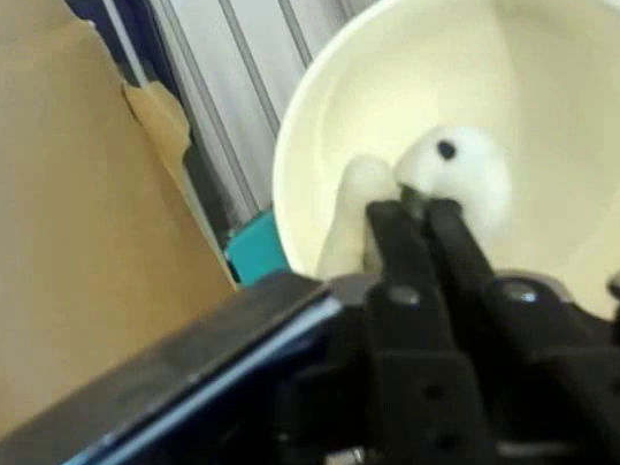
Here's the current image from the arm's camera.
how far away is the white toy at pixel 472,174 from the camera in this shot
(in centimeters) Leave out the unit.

17.2

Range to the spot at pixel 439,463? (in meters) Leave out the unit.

0.087

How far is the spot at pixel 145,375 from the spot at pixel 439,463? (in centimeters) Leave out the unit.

4.0

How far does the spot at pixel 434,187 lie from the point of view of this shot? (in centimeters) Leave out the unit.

17.2

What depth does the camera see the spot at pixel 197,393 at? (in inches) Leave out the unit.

4.1

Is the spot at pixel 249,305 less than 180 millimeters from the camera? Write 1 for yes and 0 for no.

1

